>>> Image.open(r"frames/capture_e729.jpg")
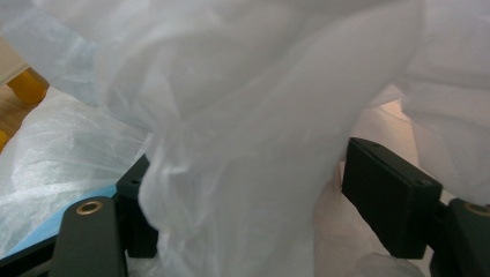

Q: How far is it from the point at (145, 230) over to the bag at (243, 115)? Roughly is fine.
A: About 4 cm
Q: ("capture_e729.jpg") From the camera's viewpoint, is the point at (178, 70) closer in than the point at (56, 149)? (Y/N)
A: Y
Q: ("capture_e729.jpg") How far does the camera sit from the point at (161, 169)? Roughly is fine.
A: About 7 cm
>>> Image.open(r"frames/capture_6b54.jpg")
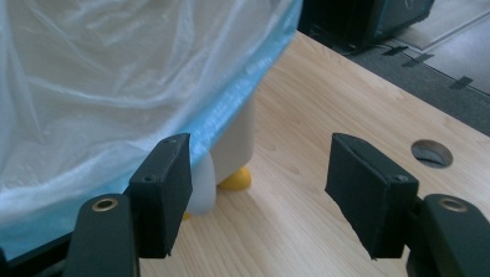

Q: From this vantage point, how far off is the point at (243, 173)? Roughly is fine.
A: About 34 cm
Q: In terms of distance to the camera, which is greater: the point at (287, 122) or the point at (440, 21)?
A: The point at (440, 21)
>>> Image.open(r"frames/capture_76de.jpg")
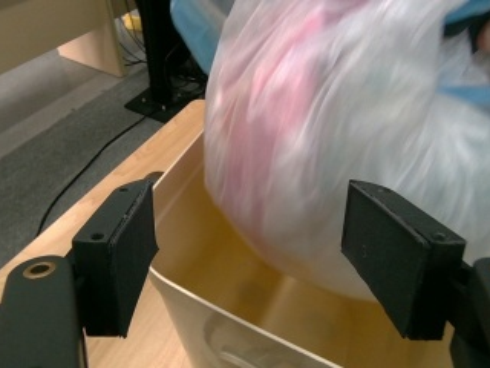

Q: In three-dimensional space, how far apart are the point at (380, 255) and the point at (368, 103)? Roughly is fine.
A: About 8 cm
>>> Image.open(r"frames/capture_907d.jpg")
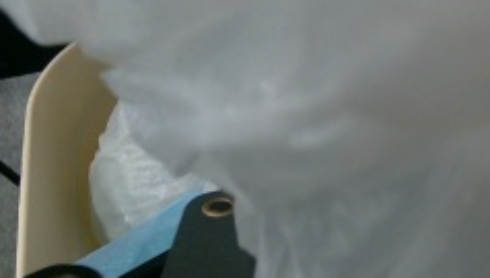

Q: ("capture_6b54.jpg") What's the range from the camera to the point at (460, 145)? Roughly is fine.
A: About 37 cm
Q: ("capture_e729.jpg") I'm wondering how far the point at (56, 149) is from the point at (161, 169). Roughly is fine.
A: About 7 cm
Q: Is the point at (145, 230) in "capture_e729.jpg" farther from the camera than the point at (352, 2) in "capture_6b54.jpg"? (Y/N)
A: N
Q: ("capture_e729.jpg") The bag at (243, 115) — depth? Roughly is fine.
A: About 8 cm
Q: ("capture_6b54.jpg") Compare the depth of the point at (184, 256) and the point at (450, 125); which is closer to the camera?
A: The point at (184, 256)
